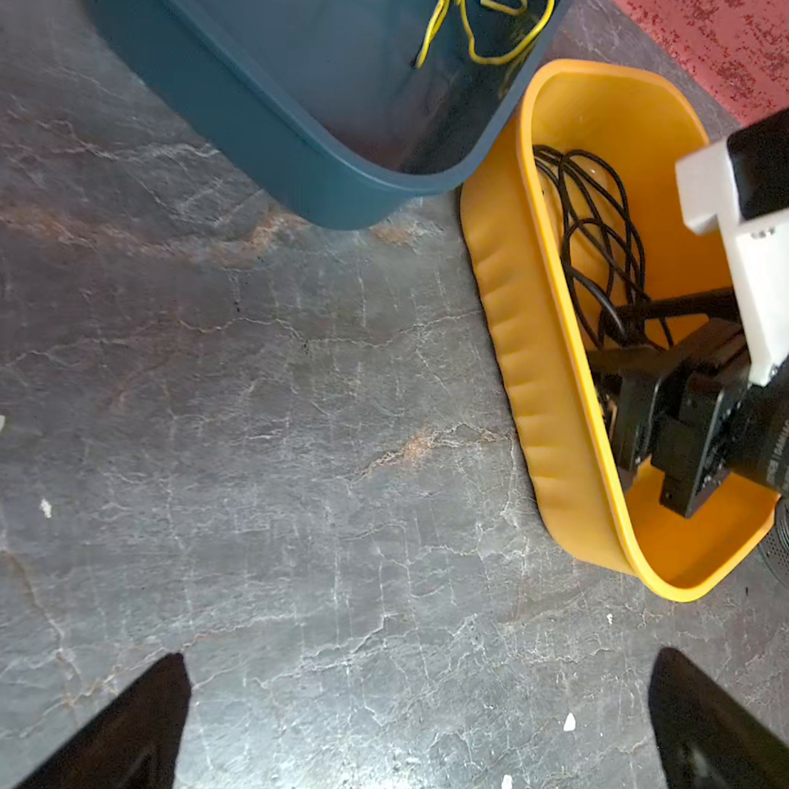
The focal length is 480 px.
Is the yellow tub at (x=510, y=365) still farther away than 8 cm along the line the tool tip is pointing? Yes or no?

Yes

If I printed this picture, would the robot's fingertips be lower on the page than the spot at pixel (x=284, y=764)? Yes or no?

No.

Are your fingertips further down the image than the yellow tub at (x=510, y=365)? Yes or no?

Yes.

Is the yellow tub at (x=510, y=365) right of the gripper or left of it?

Going by the photo, right.

